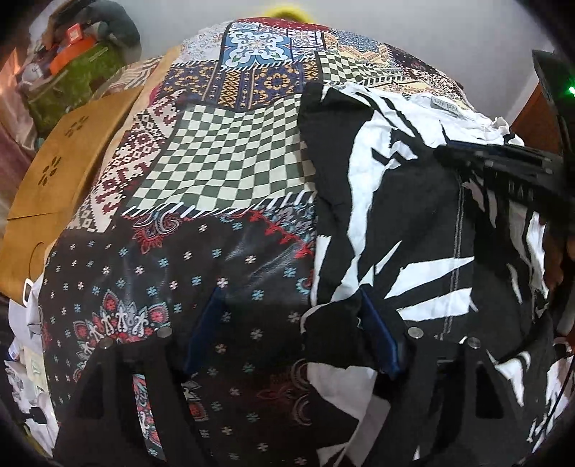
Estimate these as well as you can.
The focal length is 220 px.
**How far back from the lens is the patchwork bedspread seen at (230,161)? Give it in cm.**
21.3 centimeters

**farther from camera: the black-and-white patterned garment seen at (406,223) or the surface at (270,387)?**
the black-and-white patterned garment seen at (406,223)

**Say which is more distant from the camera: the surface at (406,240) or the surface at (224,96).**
the surface at (224,96)

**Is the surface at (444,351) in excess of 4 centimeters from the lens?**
yes

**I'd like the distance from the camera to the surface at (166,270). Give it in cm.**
13.1 centimeters

